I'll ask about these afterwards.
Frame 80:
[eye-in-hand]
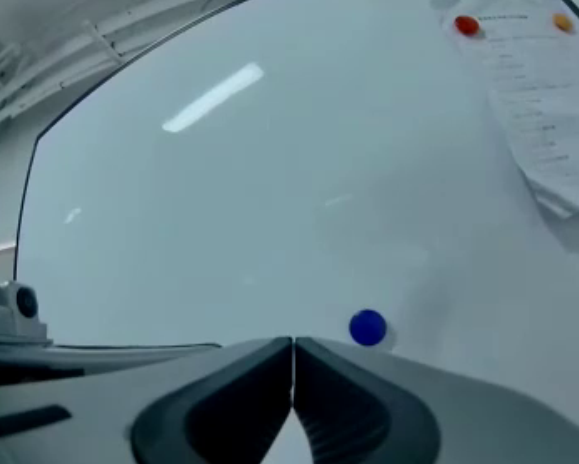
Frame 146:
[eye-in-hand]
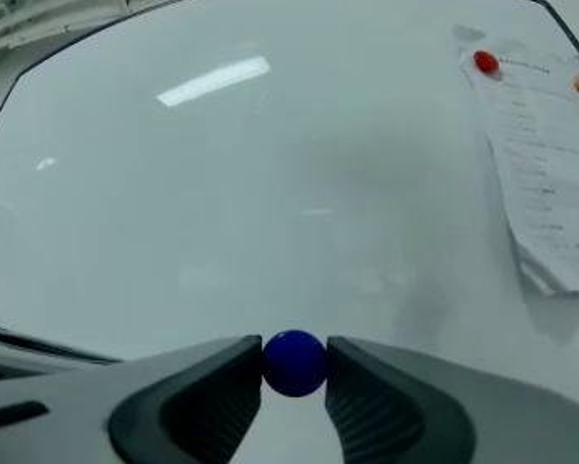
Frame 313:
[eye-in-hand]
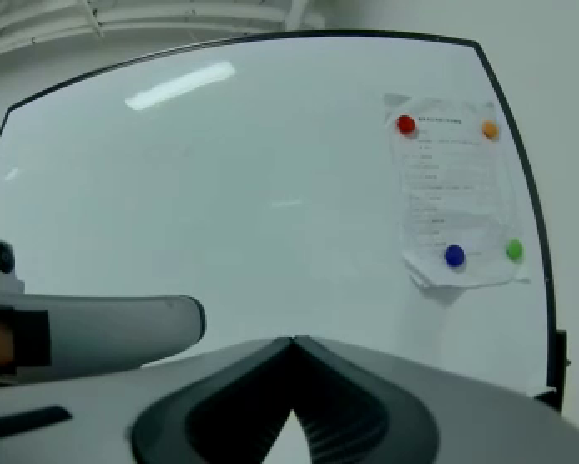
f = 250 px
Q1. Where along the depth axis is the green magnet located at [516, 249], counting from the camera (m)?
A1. 0.301 m

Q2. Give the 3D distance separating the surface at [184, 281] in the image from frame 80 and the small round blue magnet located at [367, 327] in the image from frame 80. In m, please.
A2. 0.191 m

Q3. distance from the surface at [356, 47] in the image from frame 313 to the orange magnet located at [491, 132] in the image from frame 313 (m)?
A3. 0.277 m

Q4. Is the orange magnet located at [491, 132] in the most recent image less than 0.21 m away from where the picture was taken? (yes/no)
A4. No

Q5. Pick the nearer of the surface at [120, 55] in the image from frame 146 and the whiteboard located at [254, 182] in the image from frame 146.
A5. The whiteboard located at [254, 182] in the image from frame 146

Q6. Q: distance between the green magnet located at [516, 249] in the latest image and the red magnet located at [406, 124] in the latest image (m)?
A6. 0.253 m

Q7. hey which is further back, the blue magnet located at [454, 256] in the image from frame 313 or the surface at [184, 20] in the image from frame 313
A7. The surface at [184, 20] in the image from frame 313

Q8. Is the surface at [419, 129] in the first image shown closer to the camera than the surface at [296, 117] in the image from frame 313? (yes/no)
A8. Yes

